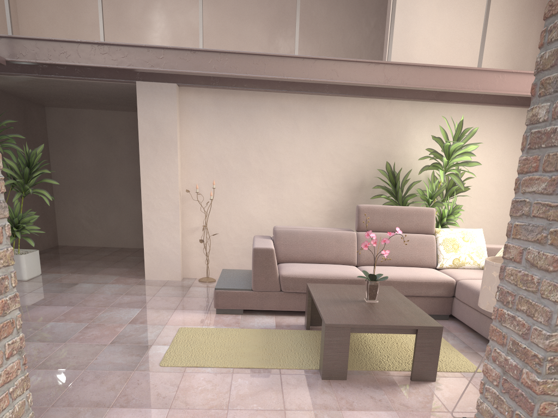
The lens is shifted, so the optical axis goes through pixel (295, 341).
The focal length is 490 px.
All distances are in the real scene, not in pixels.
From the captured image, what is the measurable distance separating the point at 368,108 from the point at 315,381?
3.76m

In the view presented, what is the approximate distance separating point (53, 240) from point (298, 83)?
15.4 feet

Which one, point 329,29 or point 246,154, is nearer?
point 246,154

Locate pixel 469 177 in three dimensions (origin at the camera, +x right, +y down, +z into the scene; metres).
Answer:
(1.90, -1.79, 5.41)

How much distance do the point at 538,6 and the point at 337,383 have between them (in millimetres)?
5072

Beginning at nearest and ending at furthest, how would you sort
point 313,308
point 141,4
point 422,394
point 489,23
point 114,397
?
1. point 114,397
2. point 422,394
3. point 313,308
4. point 489,23
5. point 141,4

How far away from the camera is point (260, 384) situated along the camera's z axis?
284 cm

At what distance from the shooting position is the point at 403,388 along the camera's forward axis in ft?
9.45

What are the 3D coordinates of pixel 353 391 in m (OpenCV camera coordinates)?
(0.33, 0.29, 2.81)

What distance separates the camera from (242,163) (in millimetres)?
5453

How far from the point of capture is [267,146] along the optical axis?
542cm

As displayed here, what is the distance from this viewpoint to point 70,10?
21.1 ft

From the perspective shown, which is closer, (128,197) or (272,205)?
(272,205)

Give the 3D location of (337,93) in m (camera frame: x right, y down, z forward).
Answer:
(0.44, -2.65, 5.29)

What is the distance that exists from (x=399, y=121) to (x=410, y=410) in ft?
13.1

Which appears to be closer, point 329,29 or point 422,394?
point 422,394

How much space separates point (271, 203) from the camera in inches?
221

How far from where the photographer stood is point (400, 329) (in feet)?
9.59

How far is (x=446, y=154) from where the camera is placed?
497 cm

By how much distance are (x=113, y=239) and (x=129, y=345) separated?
5.14 m

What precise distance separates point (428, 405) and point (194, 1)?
256 inches

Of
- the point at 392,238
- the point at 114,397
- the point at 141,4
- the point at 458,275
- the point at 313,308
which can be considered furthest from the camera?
the point at 141,4

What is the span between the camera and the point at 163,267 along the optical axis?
18.2 feet
